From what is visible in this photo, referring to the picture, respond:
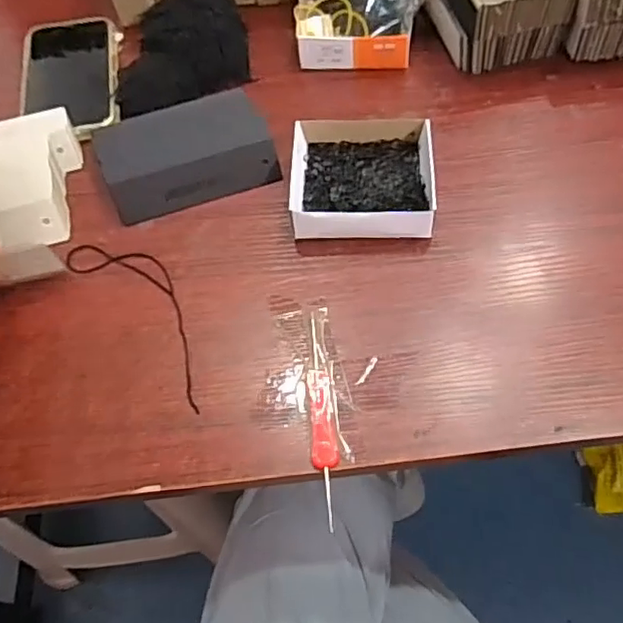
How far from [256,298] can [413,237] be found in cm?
12.4

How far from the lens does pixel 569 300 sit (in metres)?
0.398

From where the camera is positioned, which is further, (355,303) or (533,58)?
(533,58)

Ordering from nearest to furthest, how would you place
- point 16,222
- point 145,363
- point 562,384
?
1. point 562,384
2. point 145,363
3. point 16,222

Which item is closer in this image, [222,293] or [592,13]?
[222,293]

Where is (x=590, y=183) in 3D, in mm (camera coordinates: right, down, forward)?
(222, -100, 462)

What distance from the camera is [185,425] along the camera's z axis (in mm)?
372

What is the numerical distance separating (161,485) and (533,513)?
2.825 feet

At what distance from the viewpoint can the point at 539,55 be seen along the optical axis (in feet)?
1.796

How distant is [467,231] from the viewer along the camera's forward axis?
1.473 feet

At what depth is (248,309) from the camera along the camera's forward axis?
1.374ft

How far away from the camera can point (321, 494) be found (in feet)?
1.504

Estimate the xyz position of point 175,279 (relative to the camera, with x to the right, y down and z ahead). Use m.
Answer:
(-0.096, -0.020, 0.440)

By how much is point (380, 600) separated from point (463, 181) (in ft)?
1.143

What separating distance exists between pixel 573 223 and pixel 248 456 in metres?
0.299

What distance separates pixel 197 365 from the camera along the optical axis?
0.397 meters

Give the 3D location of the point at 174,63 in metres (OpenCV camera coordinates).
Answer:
(-0.113, -0.206, 0.541)

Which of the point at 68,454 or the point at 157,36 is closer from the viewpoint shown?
the point at 68,454

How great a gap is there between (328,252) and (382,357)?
0.322 ft

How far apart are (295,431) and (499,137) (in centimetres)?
30.9

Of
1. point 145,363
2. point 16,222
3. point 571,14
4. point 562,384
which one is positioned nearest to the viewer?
point 562,384

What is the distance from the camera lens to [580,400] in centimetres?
35.4

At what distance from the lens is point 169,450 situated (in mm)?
363
